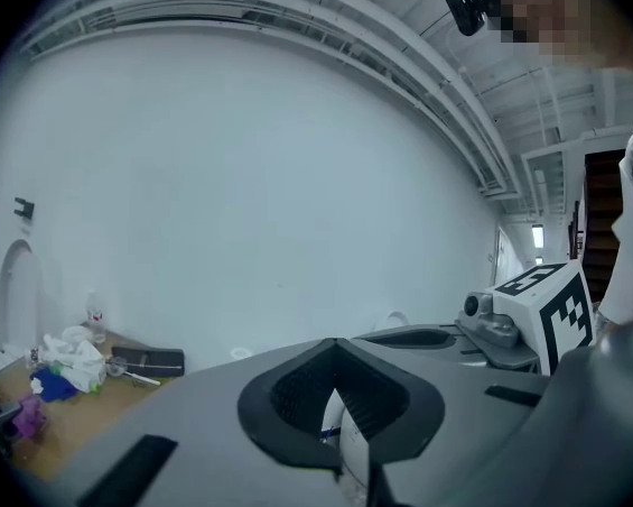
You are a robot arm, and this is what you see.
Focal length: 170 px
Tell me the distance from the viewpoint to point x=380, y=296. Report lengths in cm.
about 92.5 cm
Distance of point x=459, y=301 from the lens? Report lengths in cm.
about 128.7 cm
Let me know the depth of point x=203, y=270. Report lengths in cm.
about 63.4 cm
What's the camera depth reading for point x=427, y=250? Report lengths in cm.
about 107.5 cm
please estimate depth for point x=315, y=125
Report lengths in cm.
about 77.9 cm
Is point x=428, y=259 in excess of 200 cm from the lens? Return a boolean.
false
